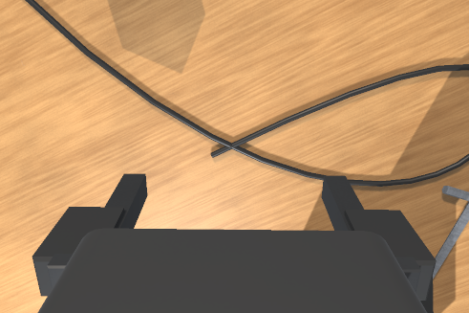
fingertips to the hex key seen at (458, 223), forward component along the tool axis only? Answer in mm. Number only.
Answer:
62
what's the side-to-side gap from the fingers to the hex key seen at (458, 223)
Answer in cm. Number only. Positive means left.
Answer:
-14.1
